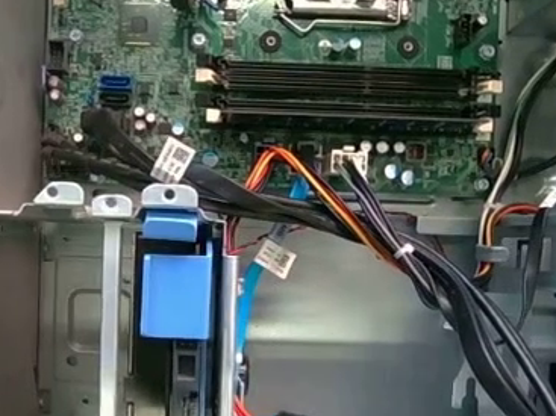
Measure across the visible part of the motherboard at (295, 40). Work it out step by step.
Actual span ≈ 24.4 cm
Edge pixels: (49, 38), (498, 43)
Span in the image = sqrt((498 - 49)^2 + (43 - 38)^2) = 449 px
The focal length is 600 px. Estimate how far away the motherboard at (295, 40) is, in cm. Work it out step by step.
Distance from the camera = focal length * actual span / span in the image = 600 * 24.4 / 449 = 32.6 cm
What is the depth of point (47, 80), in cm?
31.3
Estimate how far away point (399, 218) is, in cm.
33.7
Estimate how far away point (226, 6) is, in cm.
32.2
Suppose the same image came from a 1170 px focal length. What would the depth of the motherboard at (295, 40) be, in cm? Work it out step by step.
Distance from the camera = focal length * actual span / span in the image = 1170 * 24.4 / 449 = 63.6 cm
